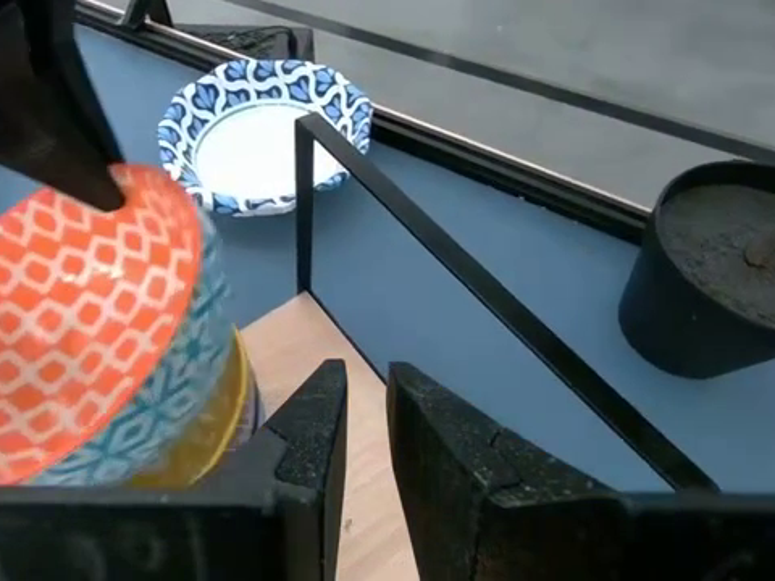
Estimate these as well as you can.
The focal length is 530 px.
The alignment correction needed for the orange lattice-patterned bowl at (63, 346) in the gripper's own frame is 115mm to the left and 39mm down.
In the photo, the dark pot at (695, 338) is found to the right of the gripper.
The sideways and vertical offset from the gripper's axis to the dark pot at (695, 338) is 206mm to the right and 75mm down.
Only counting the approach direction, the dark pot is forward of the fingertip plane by 178mm.
